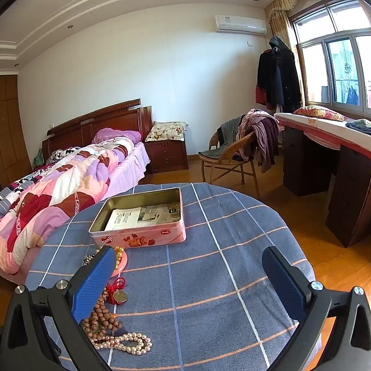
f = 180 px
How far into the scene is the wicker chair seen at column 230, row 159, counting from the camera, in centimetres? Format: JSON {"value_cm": 125.5}
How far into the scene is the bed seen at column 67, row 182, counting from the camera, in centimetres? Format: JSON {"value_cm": 86.6}
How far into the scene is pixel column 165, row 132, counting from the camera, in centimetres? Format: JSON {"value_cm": 216.2}
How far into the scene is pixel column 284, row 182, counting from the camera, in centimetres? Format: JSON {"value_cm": 163.3}
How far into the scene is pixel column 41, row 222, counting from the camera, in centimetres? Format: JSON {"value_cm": 54.3}
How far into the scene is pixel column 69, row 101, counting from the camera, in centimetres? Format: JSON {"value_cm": 217.8}
